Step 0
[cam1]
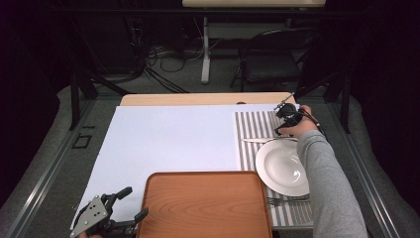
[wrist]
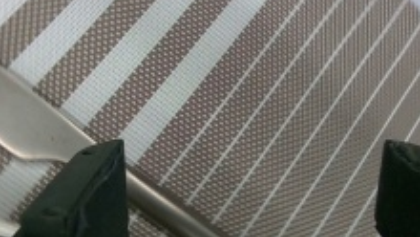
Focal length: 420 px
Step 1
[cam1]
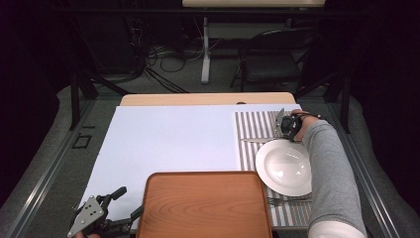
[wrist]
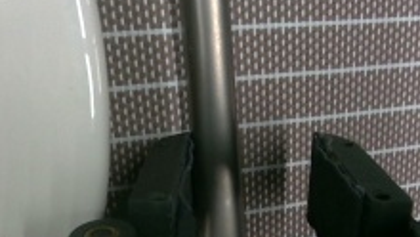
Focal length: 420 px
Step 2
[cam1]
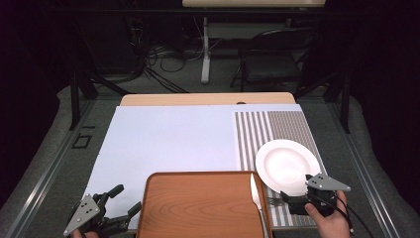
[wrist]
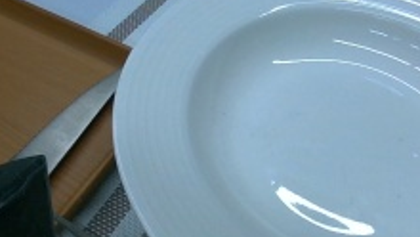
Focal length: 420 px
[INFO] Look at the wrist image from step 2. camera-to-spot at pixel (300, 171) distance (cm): 18.6
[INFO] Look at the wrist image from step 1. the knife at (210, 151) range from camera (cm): 10.4
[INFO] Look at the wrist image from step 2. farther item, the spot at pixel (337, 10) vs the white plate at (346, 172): spot at pixel (337, 10)
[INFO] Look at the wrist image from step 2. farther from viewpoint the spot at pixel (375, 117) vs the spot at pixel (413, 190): spot at pixel (375, 117)
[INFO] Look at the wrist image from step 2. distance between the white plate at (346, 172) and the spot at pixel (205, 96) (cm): 7.3
